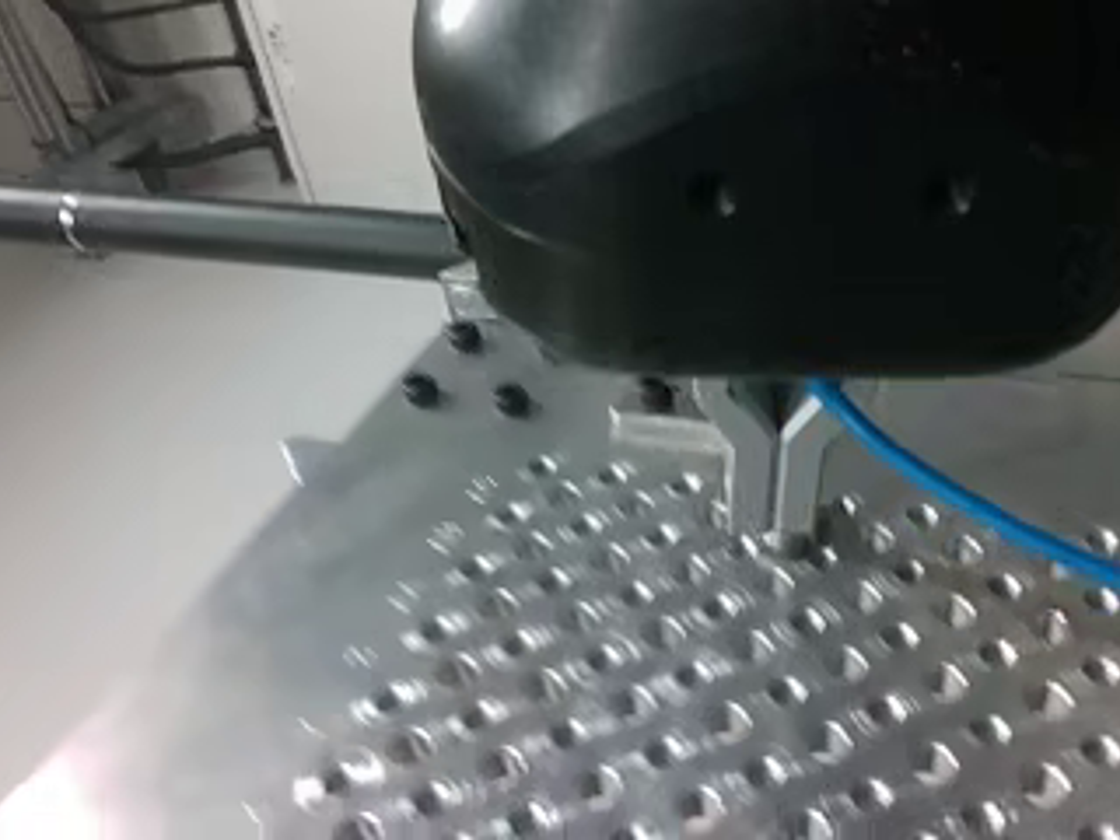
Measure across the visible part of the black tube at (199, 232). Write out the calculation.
Actual size ≈ 2.6 cm
Edge pixels: (198, 256), (202, 200)
Size in pixels = √((202 − 198)² + (256 − 200)²) = 56 px
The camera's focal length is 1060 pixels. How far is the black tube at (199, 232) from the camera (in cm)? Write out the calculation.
Depth = focal length × actual size ÷ size in pixels = 1060 × 2.6 ÷ 56 = 49.2 cm
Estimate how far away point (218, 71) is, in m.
2.051
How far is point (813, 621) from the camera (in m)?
0.236
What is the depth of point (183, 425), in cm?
156.3
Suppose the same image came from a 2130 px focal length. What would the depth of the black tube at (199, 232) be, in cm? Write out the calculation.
Depth = focal length × actual size ÷ size in pixels = 2130 × 2.6 ÷ 56 = 98.9 cm
